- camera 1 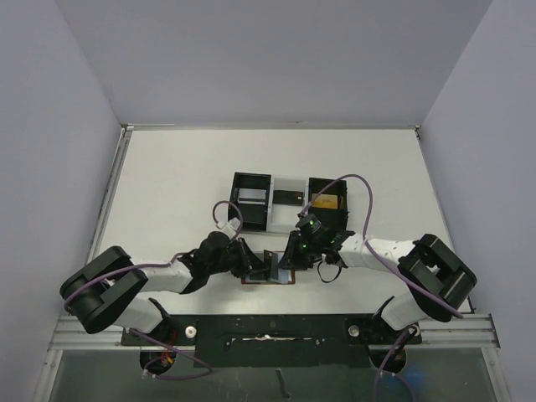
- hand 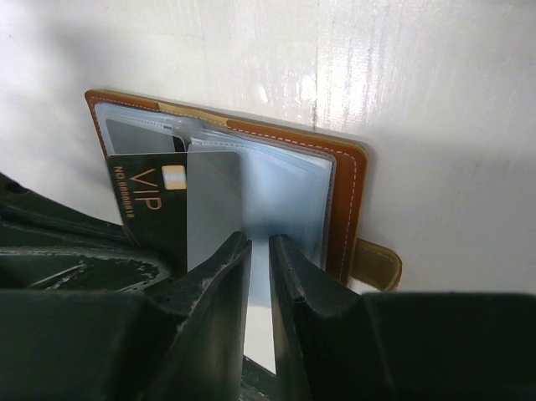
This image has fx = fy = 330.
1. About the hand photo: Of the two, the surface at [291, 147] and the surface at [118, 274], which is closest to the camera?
the surface at [291, 147]
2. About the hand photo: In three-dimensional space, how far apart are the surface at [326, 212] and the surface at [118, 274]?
10.4 cm
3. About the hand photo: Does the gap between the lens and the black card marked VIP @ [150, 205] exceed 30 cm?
no
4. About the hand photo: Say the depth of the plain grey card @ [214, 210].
15.0 cm
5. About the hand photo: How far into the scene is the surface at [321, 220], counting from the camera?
12.9 cm
